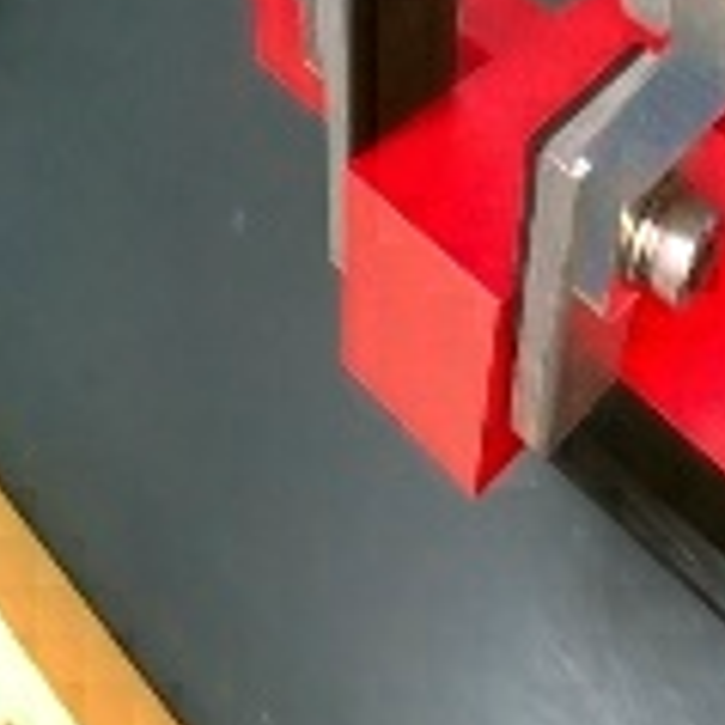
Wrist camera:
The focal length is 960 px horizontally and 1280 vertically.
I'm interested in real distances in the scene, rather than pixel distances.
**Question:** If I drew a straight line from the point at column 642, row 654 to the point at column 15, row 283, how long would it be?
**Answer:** 254 millimetres

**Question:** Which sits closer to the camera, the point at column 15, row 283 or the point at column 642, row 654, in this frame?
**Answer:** the point at column 642, row 654

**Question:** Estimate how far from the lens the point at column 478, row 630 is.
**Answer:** 269 millimetres

